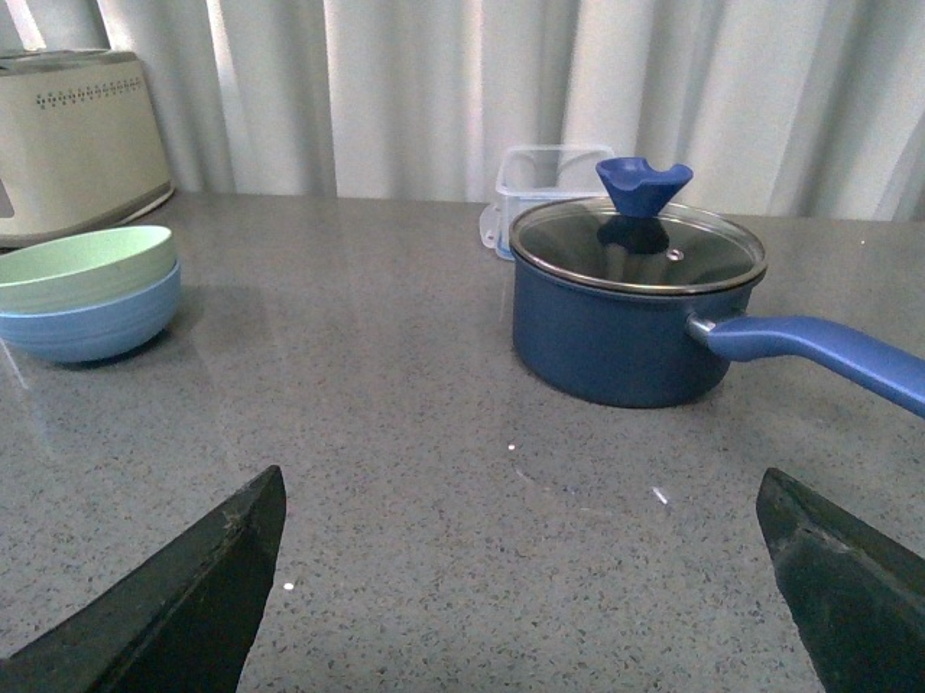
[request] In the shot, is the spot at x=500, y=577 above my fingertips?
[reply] no
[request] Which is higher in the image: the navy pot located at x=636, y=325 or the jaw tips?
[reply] the navy pot located at x=636, y=325
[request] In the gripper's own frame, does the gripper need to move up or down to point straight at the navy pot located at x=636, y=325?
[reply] down
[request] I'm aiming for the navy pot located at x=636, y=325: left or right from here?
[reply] right
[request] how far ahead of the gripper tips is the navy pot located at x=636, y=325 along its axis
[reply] 23.1 cm
